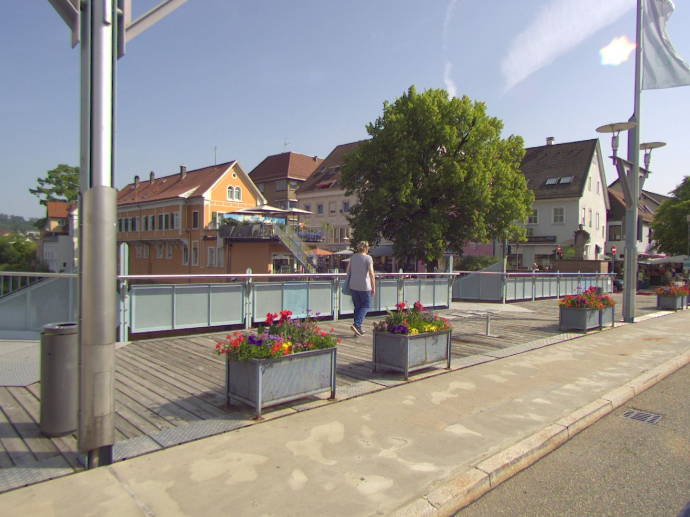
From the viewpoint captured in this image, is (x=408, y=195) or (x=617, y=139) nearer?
(x=617, y=139)

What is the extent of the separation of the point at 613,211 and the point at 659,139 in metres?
46.1

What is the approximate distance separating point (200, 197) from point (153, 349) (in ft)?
65.6

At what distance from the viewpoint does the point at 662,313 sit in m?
13.7

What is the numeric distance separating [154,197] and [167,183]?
4.34m

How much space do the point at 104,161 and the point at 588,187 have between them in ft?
153

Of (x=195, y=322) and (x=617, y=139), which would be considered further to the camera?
(x=617, y=139)

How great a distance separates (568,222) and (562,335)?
36.5 m

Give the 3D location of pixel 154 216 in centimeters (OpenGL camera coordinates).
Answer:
(-2198, 469, -5411)

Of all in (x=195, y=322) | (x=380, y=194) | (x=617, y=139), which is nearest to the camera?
(x=195, y=322)

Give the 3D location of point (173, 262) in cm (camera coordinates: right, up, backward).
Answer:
(-1956, -46, -5353)

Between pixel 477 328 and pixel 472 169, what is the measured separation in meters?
21.7

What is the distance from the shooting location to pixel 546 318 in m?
11.5

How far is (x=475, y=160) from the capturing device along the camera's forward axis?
28.9m

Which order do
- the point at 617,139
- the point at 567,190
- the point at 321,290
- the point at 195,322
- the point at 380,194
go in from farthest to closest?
the point at 567,190 → the point at 380,194 → the point at 617,139 → the point at 321,290 → the point at 195,322

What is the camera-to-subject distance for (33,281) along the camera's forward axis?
7.00m

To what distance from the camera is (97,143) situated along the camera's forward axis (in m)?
3.03

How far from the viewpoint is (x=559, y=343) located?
26.7 ft

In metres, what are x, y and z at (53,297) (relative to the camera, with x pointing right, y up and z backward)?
(-4.48, -0.57, -7.16)

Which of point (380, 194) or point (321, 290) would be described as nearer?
point (321, 290)

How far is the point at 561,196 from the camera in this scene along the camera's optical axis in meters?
42.0

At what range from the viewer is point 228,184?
51.5 m

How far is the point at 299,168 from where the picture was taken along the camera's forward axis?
3084 inches
